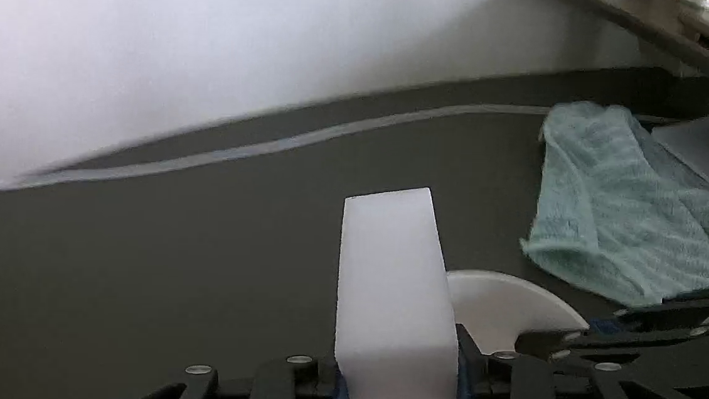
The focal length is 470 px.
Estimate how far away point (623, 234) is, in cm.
31.2
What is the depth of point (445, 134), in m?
0.419
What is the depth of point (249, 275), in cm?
28.2
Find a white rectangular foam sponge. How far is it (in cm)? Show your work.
Pixel: (397, 345)
Edge pixels: (336, 330), (454, 326)
Size in pixels = √((454 - 336)² + (330 - 326)²) = 118 px
Real size ≈ 2.7 cm
Distance from the camera = focal length · real size / size in pixels = 470 · 2.7 / 118 = 10.8 cm
